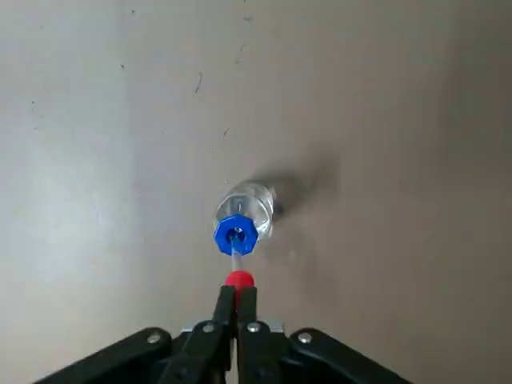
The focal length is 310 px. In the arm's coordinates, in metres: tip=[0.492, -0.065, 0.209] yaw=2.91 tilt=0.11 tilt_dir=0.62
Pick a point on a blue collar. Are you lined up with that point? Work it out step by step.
Blue collar: at (234, 234)
Where the gripper would land: (256, 235)
Offset right in the image ≈ -0.018 m
Offset up in the image ≈ -0.001 m
Image right, in the arm's axes = (cos(yaw), sin(yaw)) = (cos(2.91), sin(2.91)) = (-0.973, 0.230)
Image up, in the arm's axes = (-sin(yaw), cos(yaw)) = (-0.230, -0.973)
Move = offset right × image right + offset up × image up = -0.018 × (-0.973, 0.230) + (-0.001) × (-0.230, -0.973) = (0.018, -0.003) m
Goal = tip + move = (0.492, -0.065) + (0.018, -0.003) = (0.510, -0.068) m
Length of the move = √(0.018² + (-0.003)²) = 0.018 m
Lined up (within 0.02 m)? 0.018 < 0.02, so yes
